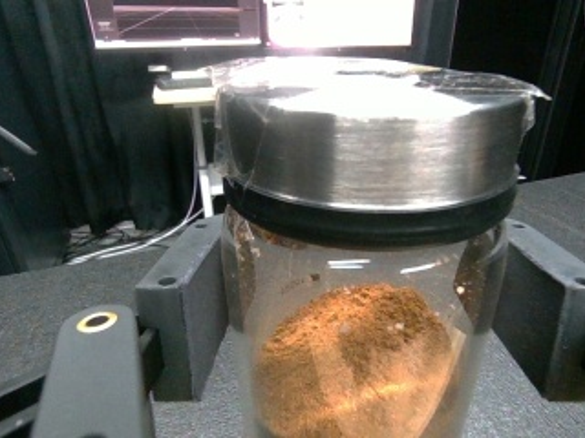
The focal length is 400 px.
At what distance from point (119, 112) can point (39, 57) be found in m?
0.40

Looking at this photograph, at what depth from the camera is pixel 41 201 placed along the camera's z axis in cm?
162.9

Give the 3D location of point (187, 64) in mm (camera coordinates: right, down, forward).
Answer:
(-522, -773, 2013)

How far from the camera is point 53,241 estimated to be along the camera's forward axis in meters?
1.68

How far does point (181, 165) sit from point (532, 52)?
4.894ft

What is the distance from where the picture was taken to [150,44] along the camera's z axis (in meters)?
1.86

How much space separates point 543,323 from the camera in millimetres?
72

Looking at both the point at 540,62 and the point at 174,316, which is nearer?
the point at 174,316

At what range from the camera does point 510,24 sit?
44.45 inches

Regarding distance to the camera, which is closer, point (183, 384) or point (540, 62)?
point (183, 384)

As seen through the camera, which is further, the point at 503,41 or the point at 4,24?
the point at 4,24

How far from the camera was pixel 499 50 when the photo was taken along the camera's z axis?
3.882 feet

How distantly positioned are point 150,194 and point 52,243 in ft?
1.55

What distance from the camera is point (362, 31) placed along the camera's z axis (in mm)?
1940

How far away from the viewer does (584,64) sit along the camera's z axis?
105.9 cm

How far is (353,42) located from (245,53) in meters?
0.55

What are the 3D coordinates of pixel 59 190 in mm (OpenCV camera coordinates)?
(-1091, -133, 1921)
